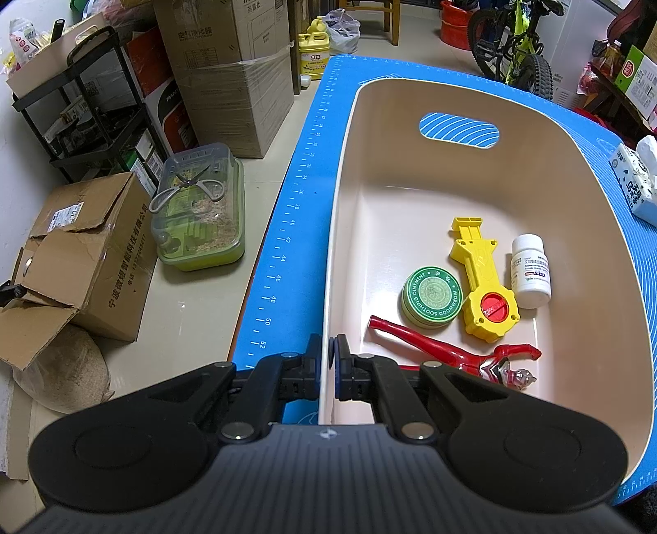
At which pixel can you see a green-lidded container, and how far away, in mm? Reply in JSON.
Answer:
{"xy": [197, 222], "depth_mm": 689}

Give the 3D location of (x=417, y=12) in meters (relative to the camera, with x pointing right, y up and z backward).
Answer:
(0.789, 2.275, -1.915)

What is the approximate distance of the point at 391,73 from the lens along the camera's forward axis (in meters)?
0.433

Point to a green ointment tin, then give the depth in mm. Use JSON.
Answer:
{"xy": [432, 296], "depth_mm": 224}

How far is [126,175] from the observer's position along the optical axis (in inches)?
25.04

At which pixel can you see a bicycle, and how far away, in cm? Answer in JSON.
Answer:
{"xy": [513, 45], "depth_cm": 66.1}

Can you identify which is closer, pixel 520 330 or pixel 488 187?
pixel 520 330

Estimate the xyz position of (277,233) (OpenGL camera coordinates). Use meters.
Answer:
(-0.048, 0.034, -0.281)

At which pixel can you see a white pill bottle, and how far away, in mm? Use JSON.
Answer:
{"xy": [531, 271], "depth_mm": 218}

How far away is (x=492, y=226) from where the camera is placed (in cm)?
28.0

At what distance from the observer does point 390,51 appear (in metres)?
1.423

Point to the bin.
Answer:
(341,214)

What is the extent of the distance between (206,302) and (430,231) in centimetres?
61.6

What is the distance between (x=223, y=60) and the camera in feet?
2.109

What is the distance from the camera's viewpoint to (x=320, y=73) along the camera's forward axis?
1194 mm

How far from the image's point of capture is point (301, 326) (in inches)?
9.41

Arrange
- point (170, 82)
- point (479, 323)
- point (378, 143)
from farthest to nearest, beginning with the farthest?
point (170, 82)
point (378, 143)
point (479, 323)

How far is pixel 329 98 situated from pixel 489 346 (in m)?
0.373

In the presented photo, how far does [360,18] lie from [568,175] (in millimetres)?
2373

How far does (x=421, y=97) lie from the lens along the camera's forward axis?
0.733 feet

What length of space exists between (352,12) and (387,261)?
252.1 cm

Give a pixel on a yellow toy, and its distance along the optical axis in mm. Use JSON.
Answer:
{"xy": [481, 279], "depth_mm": 226}

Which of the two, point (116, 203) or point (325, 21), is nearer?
point (116, 203)
